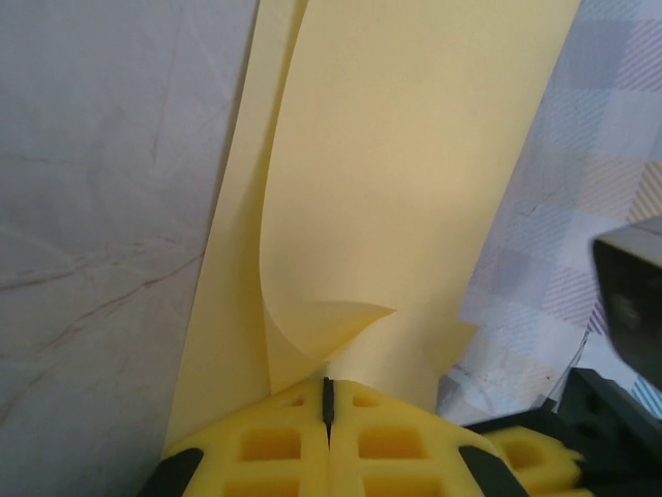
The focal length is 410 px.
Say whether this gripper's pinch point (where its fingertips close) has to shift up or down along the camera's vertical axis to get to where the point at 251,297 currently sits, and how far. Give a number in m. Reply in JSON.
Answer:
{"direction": "up", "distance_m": 0.027}

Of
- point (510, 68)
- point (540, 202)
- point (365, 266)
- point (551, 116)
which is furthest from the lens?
point (540, 202)

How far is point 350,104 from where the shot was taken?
0.073 metres

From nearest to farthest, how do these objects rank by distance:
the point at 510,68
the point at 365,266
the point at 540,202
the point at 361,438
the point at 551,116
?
the point at 361,438
the point at 365,266
the point at 510,68
the point at 551,116
the point at 540,202

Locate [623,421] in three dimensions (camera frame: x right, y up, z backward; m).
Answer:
(0.089, -0.051, -0.120)

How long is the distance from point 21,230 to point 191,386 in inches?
1.39

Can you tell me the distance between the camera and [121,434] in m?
0.058

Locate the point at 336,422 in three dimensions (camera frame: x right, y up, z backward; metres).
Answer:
(0.002, -0.030, -0.070)

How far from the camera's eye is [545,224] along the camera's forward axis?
208 millimetres

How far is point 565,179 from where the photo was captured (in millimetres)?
212

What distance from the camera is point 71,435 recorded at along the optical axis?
0.053 metres

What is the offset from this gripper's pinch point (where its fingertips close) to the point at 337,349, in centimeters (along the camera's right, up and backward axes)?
(0.2, 1.2, -0.2)

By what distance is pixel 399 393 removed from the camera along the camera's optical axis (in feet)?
0.423

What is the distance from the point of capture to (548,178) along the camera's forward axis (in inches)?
7.36

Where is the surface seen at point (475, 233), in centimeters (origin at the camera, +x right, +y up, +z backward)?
(5.0, 0.5, -13.6)

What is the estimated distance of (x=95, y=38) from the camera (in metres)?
0.042

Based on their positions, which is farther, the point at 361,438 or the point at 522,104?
the point at 522,104

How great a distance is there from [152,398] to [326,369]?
4.3 centimetres

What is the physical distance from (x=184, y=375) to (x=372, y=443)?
0.034 meters

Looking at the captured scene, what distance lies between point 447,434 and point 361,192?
47 millimetres

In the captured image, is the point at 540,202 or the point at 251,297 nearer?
the point at 251,297

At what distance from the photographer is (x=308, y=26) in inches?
2.41

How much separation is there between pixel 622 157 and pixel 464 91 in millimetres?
325

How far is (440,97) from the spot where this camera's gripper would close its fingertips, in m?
0.075

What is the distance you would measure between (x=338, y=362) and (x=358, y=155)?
1.92 inches

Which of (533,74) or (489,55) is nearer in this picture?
(489,55)

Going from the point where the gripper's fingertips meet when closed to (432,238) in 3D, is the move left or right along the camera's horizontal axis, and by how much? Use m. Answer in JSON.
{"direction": "right", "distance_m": 0.029}
